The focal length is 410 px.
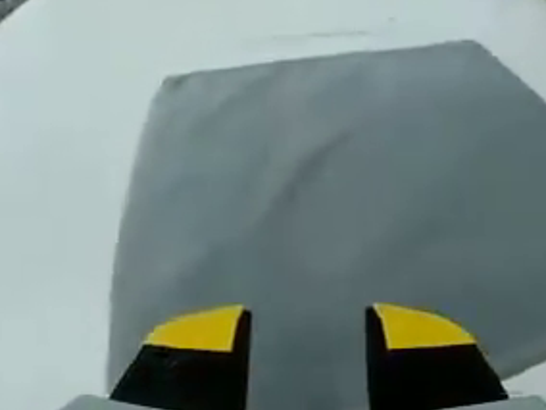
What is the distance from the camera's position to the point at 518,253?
225 millimetres

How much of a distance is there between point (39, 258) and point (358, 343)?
20.4cm

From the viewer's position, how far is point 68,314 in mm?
213

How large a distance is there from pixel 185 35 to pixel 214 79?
14.5cm

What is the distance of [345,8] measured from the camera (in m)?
0.554

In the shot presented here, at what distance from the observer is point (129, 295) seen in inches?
8.84

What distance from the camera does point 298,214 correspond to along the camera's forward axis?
265 millimetres

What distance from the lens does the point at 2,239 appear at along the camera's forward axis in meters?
0.252

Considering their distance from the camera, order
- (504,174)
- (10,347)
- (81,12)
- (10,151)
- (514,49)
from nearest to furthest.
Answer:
(10,347)
(504,174)
(10,151)
(514,49)
(81,12)

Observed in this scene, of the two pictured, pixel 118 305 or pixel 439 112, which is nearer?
pixel 118 305

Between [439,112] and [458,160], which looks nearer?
[458,160]

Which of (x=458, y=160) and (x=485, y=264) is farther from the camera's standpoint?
(x=458, y=160)

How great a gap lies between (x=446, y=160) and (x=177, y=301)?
8.58 inches

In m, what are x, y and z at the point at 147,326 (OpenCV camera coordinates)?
(-0.069, 0.068, 0.210)

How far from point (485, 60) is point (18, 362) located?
0.532 metres

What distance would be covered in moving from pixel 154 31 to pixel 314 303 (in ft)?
1.476

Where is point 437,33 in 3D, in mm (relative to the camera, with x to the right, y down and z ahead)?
(219, -225, 479)

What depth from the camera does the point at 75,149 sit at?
1.064ft

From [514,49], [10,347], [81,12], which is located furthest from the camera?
[81,12]

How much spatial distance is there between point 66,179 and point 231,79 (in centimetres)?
19.5

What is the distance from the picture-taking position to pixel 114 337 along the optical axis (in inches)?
8.05

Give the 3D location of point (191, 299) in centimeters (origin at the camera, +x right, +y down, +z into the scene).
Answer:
(-4.6, 5.4, 22.3)

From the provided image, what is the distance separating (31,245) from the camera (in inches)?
9.79
